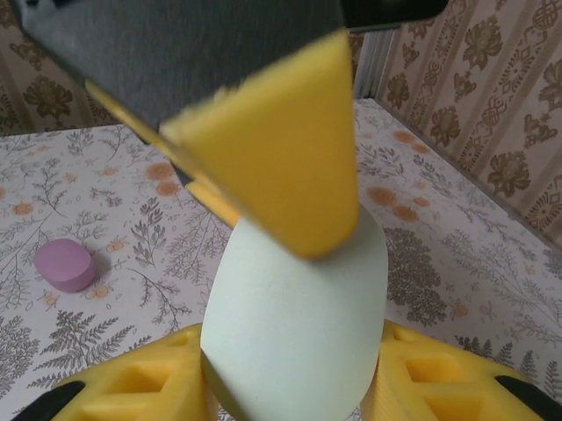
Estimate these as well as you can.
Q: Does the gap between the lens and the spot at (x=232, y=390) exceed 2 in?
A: Yes.
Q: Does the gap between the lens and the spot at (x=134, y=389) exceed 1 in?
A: Yes.
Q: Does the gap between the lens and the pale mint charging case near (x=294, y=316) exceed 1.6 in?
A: Yes.
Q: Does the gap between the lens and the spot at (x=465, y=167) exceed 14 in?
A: Yes.
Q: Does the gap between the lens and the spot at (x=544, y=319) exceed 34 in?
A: No.
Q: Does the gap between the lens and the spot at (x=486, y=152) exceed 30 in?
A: No.
